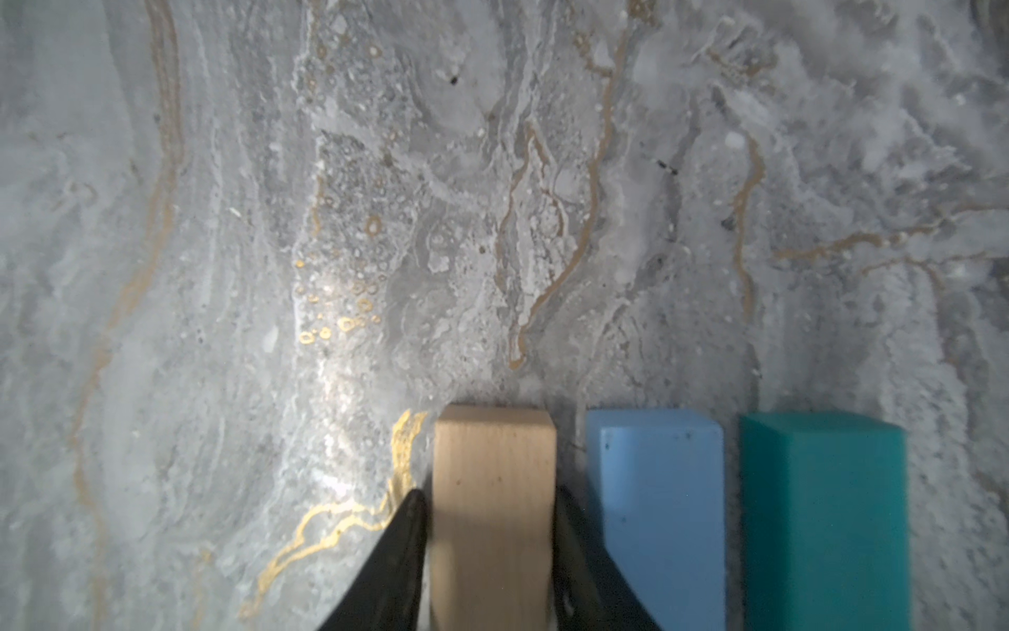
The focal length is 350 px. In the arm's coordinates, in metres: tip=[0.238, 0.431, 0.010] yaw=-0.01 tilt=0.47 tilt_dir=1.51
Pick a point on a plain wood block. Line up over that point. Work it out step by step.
Plain wood block: at (494, 454)
Where the gripper would land: (491, 509)
Offset right in the image ≈ 0.001 m
Offset up in the image ≈ 0.020 m
Image right, in the arm's axes = (cos(yaw), sin(yaw)) = (cos(-0.01), sin(-0.01)) = (1.000, -0.010)
Image up, in the arm's axes = (-sin(yaw), cos(yaw)) = (0.010, 1.000)
Move = offset right * image right + offset up * image up = 0.001 * (1.000, -0.010) + 0.020 * (0.010, 1.000) = (0.001, 0.020) m
New position = tip + move = (0.238, 0.431) + (0.001, 0.020) = (0.239, 0.451) m
Distance to move = sqrt(0.001^2 + 0.020^2) = 0.02002 m
Lined up already (within 0.02 m)? 0.02002 >= 0.02, so no
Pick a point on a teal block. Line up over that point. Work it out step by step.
Teal block: at (819, 502)
Where the gripper would land: (491, 509)
Offset right in the image ≈ 0.075 m
Offset up in the image ≈ 0.009 m
Image right, in the arm's axes = (cos(yaw), sin(yaw)) = (cos(-0.01), sin(-0.01)) = (1.000, -0.010)
Image up, in the arm's axes = (-sin(yaw), cos(yaw)) = (0.010, 1.000)
Move = offset right * image right + offset up * image up = 0.075 * (1.000, -0.010) + 0.009 * (0.010, 1.000) = (0.075, 0.008) m
New position = tip + move = (0.238, 0.431) + (0.075, 0.008) = (0.313, 0.439) m
Distance to move = sqrt(0.075^2 + 0.008^2) = 0.075 m
Lined up already (within 0.02 m)? 0.075 >= 0.02, so no
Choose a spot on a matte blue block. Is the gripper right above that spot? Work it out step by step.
Matte blue block: at (655, 492)
Where the gripper would land: (491, 509)
Offset right in the image ≈ 0.038 m
Offset up in the image ≈ 0.010 m
Image right, in the arm's axes = (cos(yaw), sin(yaw)) = (cos(-0.01), sin(-0.01)) = (1.000, -0.010)
Image up, in the arm's axes = (-sin(yaw), cos(yaw)) = (0.010, 1.000)
Move = offset right * image right + offset up * image up = 0.038 * (1.000, -0.010) + 0.010 * (0.010, 1.000) = (0.038, 0.010) m
New position = tip + move = (0.238, 0.431) + (0.038, 0.010) = (0.276, 0.441) m
Distance to move = sqrt(0.038^2 + 0.010^2) = 0.039 m
Lined up (within 0.02 m)? 0.039 >= 0.02, so no
